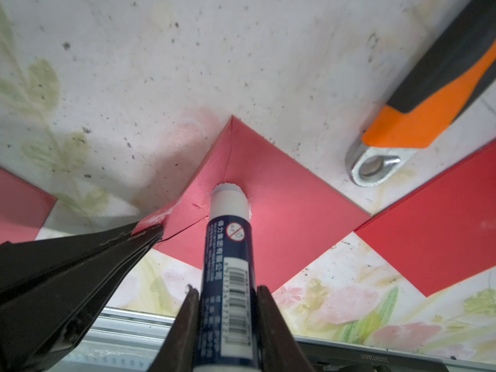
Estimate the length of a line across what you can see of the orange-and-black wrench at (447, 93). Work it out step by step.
Actual size ~ 2.7 cm
Edge pixels: (417, 63), (465, 110)
Apparent size = sqrt((465 - 417)**2 + (110 - 63)**2) = 67 px
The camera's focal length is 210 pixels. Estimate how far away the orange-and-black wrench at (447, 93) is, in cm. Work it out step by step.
Distance from the camera = focal length * actual size / apparent size = 210 * 2.7 / 67 = 8.5 cm
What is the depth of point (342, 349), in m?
0.23
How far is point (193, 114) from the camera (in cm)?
10.8
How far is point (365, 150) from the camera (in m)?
0.11
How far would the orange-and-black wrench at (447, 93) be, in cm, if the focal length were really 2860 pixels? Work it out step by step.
Distance from the camera = focal length * actual size / apparent size = 2860 * 2.7 / 67 = 115.3 cm
